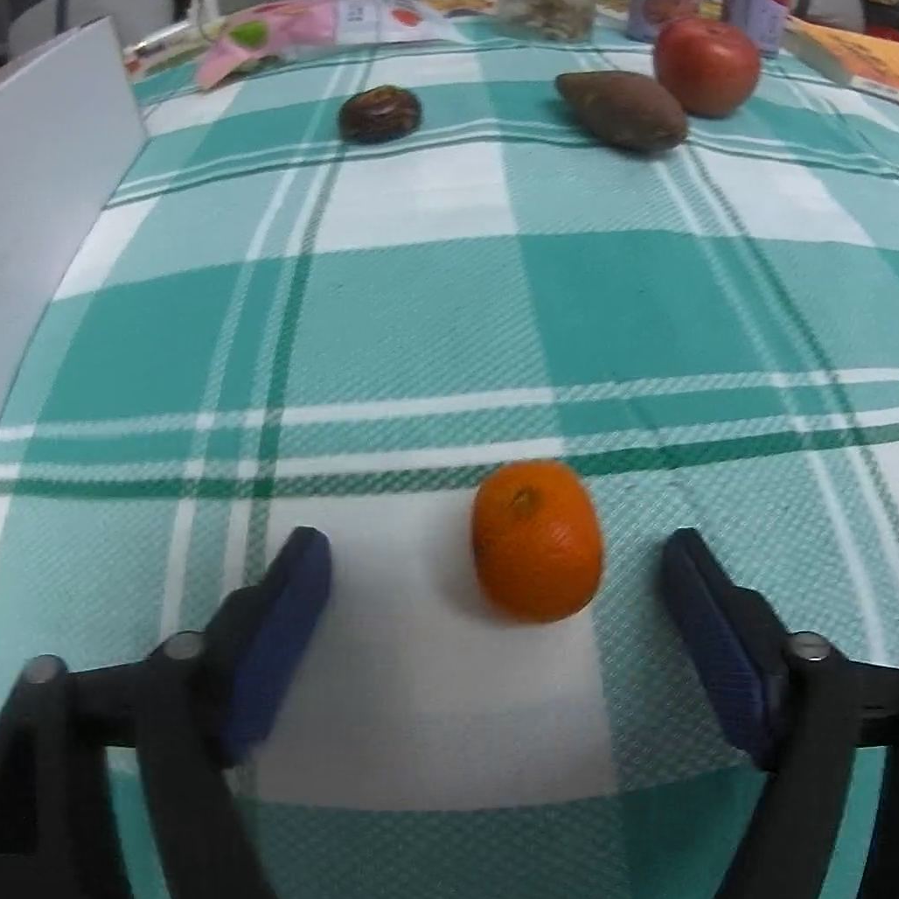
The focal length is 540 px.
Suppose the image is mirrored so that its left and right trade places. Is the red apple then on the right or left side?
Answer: left
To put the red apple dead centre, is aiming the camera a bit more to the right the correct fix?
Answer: yes
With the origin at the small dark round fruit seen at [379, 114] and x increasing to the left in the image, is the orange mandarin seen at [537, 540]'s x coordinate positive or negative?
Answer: negative
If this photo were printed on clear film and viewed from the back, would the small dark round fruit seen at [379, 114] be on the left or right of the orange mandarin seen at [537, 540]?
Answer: right
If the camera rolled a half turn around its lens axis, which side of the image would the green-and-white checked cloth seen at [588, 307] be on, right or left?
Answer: left
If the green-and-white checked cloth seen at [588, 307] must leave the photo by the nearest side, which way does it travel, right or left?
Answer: right
